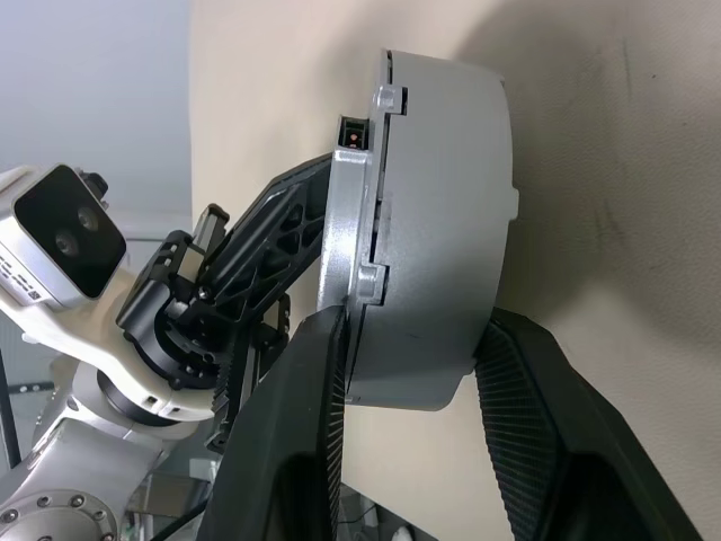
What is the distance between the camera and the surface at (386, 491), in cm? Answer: 19.9 cm or so.
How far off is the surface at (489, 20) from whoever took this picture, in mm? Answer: The depth is 134 mm.
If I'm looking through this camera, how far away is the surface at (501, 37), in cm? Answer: The depth is 13.0 cm.
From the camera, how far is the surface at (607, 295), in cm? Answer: About 10.6 cm from the camera.
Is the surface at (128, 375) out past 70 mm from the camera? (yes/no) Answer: Yes
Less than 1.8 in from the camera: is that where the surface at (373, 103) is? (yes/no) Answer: No
